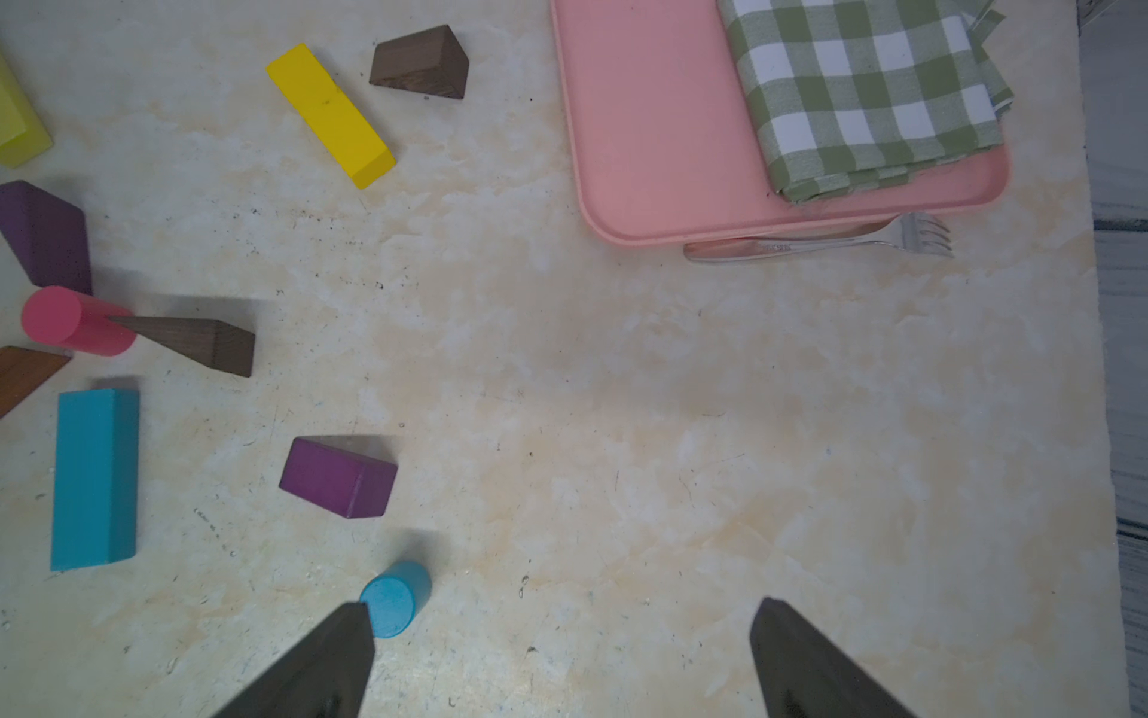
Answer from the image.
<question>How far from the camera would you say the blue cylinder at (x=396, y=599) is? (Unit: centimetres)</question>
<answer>Close to 20.6 centimetres.</answer>
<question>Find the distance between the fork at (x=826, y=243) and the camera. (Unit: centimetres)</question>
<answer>Around 27.1 centimetres.</answer>
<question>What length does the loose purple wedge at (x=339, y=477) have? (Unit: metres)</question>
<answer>Around 0.062 metres, longest side.</answer>
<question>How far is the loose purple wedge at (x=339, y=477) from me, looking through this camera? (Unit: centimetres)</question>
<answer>Roughly 22.2 centimetres.</answer>
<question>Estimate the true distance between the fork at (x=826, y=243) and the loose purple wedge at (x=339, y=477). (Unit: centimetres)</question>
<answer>My estimate is 33.4 centimetres.</answer>
